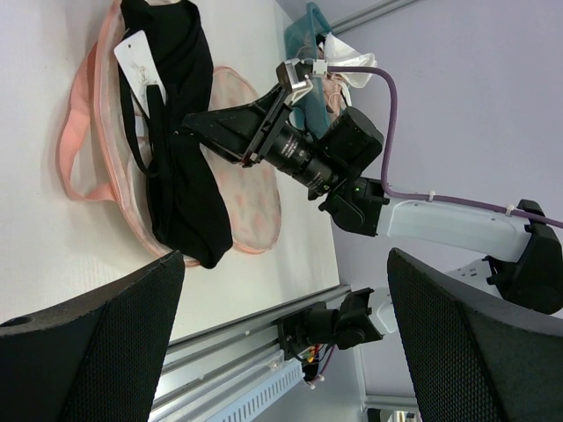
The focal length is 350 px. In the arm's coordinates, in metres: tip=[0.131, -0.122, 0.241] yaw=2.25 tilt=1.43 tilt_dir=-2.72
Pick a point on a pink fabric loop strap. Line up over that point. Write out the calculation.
Pink fabric loop strap: at (76, 127)
Going straight down, the gripper lands at: (6, 298)
Gap right in the picture ≈ 0.009 m
Gap up in the picture ≈ 0.159 m
Picture right, in the arm's axes = (cos(yaw), sin(yaw)) = (cos(2.25), sin(2.25)) = (-0.628, 0.778)
Picture up, in the arm's axes = (-sin(yaw), cos(yaw)) = (-0.778, -0.628)
Move = gap right * picture right + gap up * picture up = 0.009 * (-0.628, 0.778) + 0.159 * (-0.778, -0.628) = (-0.129, -0.093) m
New position = tip + move = (0.131, -0.122) + (-0.129, -0.093) = (0.002, -0.215) m
Distance to move = sqrt((-0.129)^2 + (-0.093)^2) = 0.159 m
Lined up to begin with (within 0.02 m)? 0.159 >= 0.02, so no
